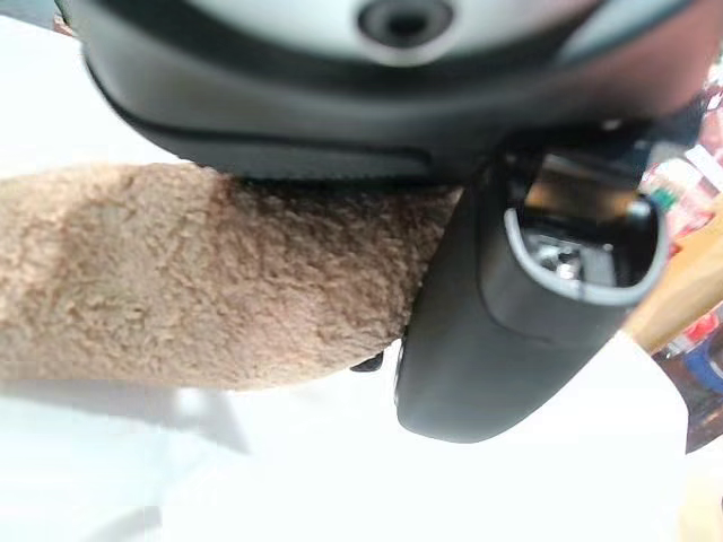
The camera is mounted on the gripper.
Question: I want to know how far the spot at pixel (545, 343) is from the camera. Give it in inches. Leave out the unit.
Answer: 2.6

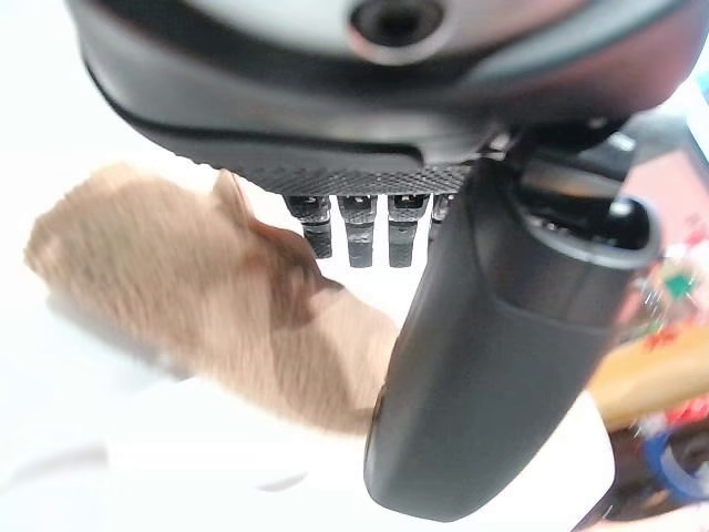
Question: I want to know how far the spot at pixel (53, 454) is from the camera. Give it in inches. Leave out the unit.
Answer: 4.7

